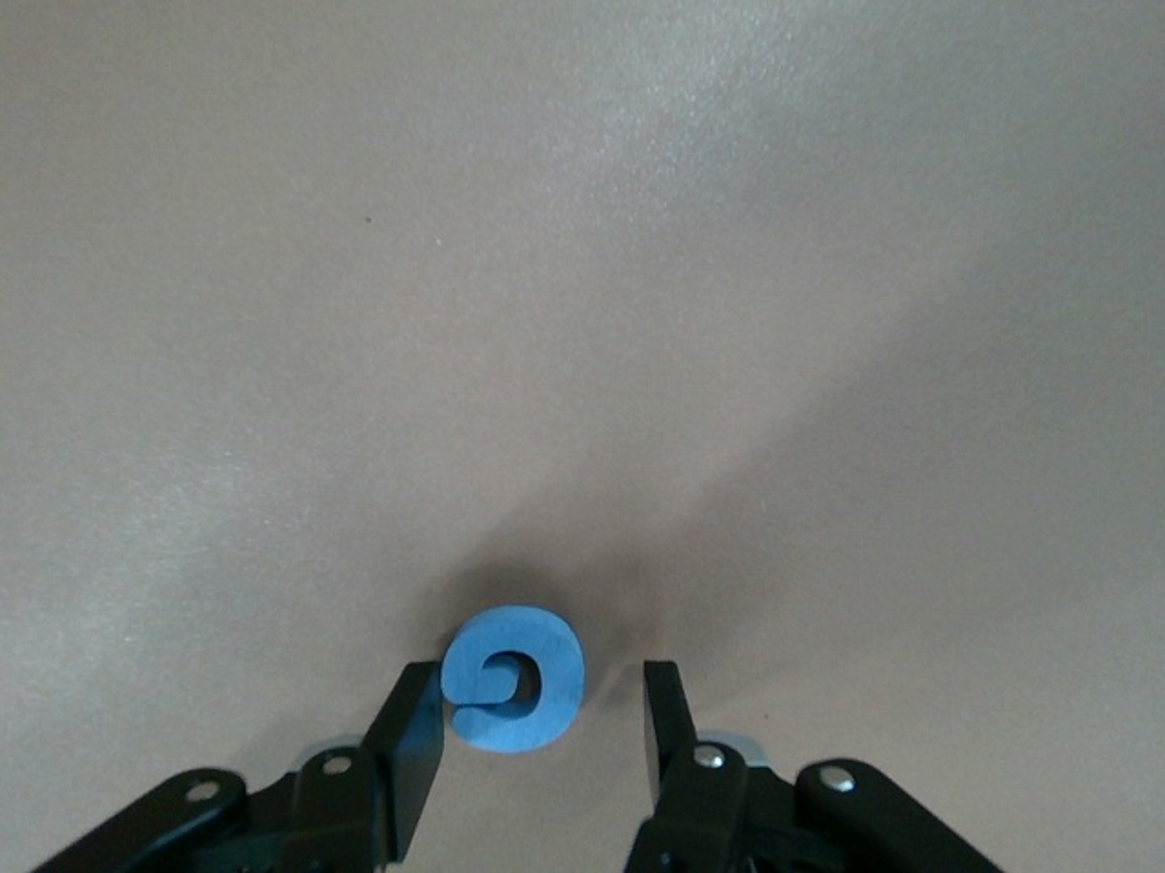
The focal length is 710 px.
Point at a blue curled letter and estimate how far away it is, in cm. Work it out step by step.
Position in the image: (479, 672)
Endpoints: (512, 606), (512, 752)
Size in pixels = 752 − 606 = 146 px
True size ≈ 3.3 cm
Distance from the camera = focal length × true size / size in pixels = 710 × 3.3 / 146 = 16.0 cm
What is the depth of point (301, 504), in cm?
15.9
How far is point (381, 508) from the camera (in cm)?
15.9
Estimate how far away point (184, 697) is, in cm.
16.4
